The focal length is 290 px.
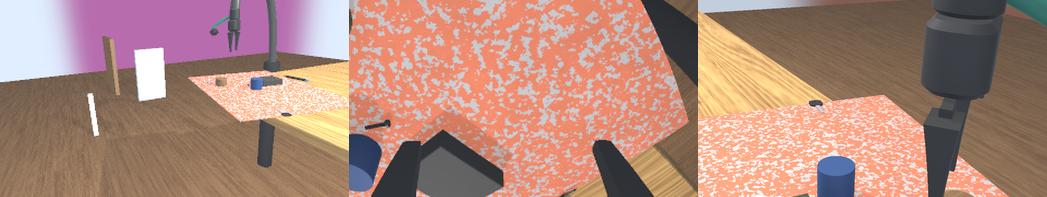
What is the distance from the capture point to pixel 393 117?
9.93 inches

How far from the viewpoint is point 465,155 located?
10.81 inches

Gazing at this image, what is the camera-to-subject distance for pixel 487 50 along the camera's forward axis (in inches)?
8.86

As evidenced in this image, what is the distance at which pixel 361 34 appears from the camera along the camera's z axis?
0.199m

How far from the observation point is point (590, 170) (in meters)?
0.337

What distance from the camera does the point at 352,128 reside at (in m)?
0.254

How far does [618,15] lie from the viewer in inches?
8.73

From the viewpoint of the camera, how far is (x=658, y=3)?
1.869 feet

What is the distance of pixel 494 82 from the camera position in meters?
0.244

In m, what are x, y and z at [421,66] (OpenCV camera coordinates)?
(-0.083, -0.027, 0.225)
